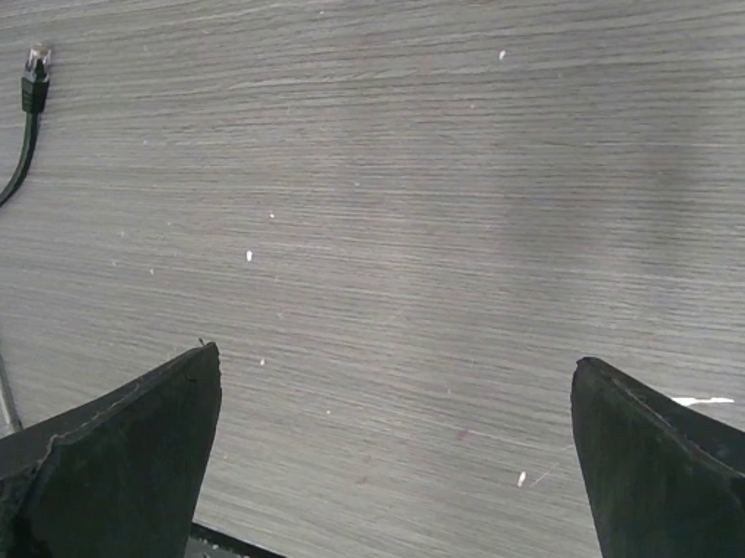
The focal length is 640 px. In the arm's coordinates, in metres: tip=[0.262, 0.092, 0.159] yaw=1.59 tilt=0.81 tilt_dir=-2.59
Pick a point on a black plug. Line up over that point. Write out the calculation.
Black plug: at (37, 72)
Spot straight below the gripper: (556, 269)
Error right in the picture ≈ -0.325 m
Error up in the picture ≈ 0.099 m
Picture right, in the arm's axes = (cos(yaw), sin(yaw)) = (cos(1.59), sin(1.59)) = (-0.019, 1.000)
Picture up, in the arm's axes = (-sin(yaw), cos(yaw)) = (-1.000, -0.019)
Move = error right · picture right + error up · picture up = -0.325 · (-0.019, 1.000) + 0.099 · (-1.000, -0.019) = (-0.093, -0.327) m
Target = tip + move = (0.262, 0.092) + (-0.093, -0.327) = (0.169, -0.235) m
Length of the move = √((-0.093)² + (-0.327)²) = 0.340 m
Already lined up (within 0.02 m)? 0.340 ≥ 0.02, so no
